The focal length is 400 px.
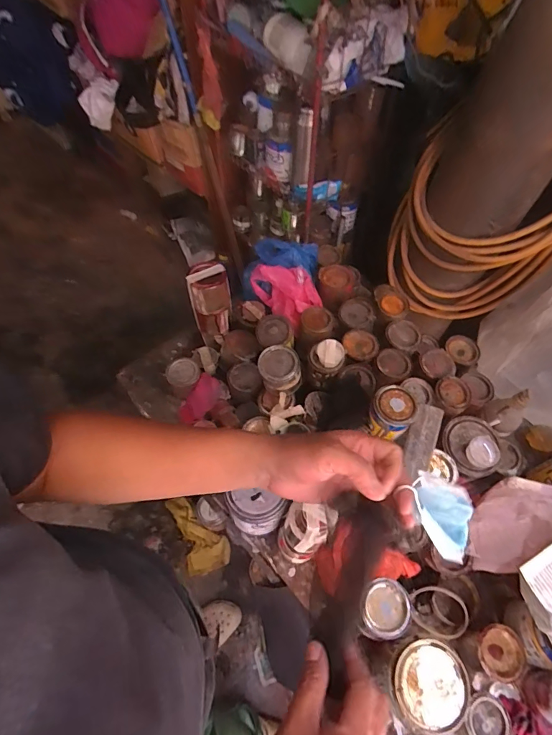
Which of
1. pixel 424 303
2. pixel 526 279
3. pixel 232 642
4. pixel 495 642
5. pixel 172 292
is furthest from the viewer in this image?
pixel 172 292

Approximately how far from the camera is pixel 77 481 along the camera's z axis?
40.1 cm

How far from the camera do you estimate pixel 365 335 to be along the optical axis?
79.3 centimetres

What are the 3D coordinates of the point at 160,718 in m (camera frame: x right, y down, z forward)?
(-0.089, 0.277, 0.323)

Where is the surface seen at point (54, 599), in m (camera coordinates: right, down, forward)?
(-0.142, 0.151, 0.272)

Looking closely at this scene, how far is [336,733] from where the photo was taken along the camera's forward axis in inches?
11.13

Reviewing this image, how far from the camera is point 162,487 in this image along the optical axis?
16.03 inches

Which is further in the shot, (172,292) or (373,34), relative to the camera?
(172,292)

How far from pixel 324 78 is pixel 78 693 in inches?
43.86

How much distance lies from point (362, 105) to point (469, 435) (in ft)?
3.107

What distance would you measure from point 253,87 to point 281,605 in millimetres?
1596

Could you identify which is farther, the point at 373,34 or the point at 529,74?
the point at 373,34

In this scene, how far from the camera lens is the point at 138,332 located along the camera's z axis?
76.01 inches

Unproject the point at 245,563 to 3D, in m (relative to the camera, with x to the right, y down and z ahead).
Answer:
(-0.099, 0.675, 1.388)

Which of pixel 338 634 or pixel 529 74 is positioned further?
pixel 529 74

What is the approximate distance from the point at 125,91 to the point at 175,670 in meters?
1.615

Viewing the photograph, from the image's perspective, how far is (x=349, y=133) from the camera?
1.133 meters

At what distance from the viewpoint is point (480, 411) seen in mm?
756

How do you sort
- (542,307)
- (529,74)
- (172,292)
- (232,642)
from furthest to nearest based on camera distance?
(172,292)
(232,642)
(542,307)
(529,74)

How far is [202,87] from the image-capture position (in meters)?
1.189

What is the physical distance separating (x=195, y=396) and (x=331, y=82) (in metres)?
0.808

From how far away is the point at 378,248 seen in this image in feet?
4.764

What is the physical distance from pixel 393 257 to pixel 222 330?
0.560m
